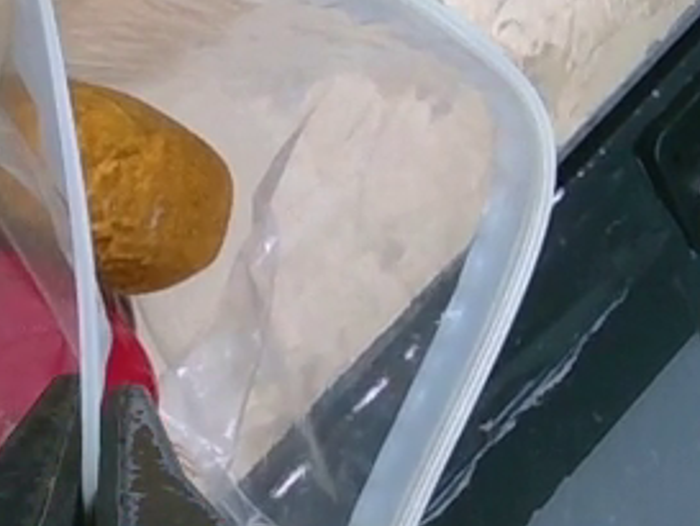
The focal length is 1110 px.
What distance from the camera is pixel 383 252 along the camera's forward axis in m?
0.428

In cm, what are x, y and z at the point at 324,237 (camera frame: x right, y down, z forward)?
(-1.1, -1.0, 40.8)

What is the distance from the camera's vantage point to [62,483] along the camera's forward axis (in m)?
0.103

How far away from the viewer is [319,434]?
0.428 m

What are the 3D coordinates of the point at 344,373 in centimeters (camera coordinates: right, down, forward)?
(-0.4, 4.2, 42.9)

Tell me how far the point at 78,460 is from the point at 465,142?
1.124 feet

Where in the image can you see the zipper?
(42,109)

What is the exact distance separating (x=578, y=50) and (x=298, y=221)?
5.72 inches

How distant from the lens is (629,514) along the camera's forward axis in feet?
1.788

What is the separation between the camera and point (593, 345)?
0.501m

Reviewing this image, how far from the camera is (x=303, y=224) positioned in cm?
40.1

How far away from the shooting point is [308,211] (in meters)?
0.402

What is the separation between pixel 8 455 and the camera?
0.356 feet

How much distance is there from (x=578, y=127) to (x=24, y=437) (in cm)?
38.9
